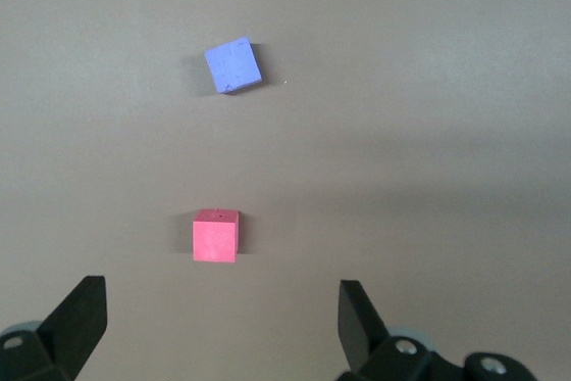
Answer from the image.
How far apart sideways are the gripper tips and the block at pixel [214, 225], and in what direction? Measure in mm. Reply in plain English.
The left/right gap between the gripper fingers and the block at pixel [214, 225] measures 37mm left.
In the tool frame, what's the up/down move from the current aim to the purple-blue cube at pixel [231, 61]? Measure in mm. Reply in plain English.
In the wrist view, the vertical jog that puts the tool tip in line with the purple-blue cube at pixel [231, 61] is 149mm up.
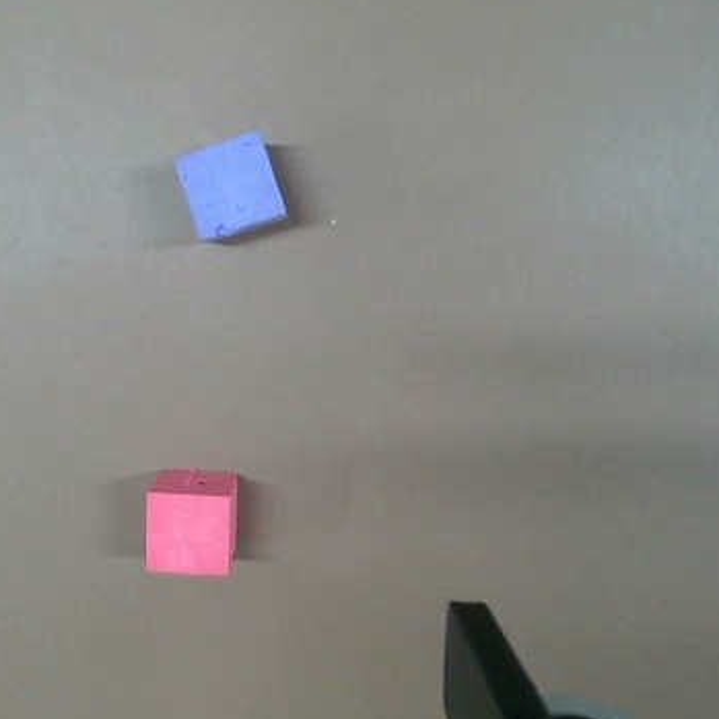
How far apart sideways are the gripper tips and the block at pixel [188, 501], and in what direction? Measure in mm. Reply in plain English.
The left/right gap between the gripper fingers and the block at pixel [188, 501] measures 42mm left.
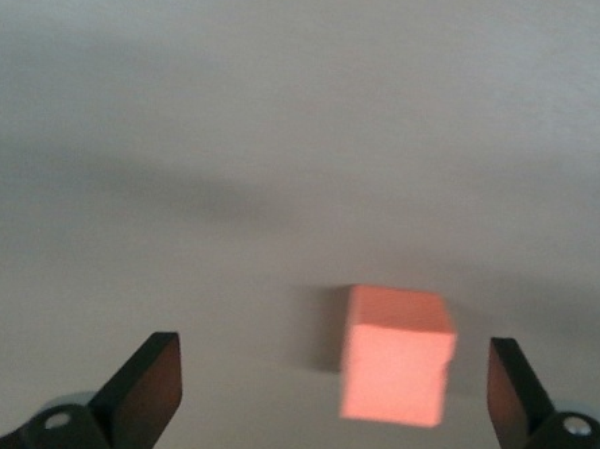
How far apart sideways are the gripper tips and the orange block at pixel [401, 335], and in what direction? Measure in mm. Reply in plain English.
The left/right gap between the gripper fingers and the orange block at pixel [401, 335] measures 29mm right.
